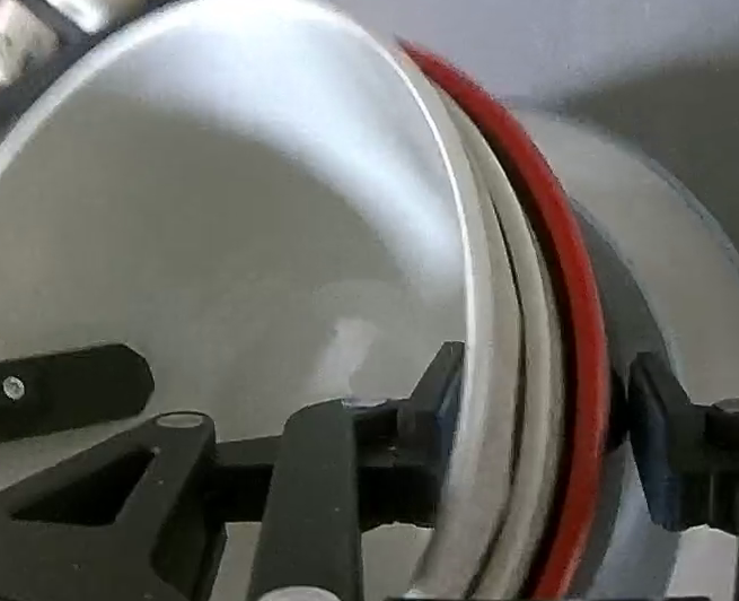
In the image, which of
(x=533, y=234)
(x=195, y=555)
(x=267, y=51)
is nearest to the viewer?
(x=195, y=555)

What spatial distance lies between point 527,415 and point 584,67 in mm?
192

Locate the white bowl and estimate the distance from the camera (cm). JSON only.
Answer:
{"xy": [210, 233], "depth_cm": 19.3}

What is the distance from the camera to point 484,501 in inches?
3.79

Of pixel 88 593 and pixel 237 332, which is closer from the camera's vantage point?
pixel 88 593

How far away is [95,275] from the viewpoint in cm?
19.0

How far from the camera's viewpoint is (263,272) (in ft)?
0.65

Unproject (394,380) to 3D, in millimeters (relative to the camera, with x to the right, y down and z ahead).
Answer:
(5, 17, 182)

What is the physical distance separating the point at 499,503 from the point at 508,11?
231 millimetres

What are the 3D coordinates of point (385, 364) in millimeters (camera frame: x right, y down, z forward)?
(3, 14, 184)

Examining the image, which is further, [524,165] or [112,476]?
[524,165]

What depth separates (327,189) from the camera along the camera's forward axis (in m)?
0.18

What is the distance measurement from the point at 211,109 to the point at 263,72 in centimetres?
2.0

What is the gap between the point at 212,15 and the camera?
14.5 centimetres

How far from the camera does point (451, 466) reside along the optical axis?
97mm

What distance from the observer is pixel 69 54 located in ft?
1.32

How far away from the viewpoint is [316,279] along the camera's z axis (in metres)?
0.20

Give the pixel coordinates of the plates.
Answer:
[695, 278]

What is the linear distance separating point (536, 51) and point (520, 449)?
206mm
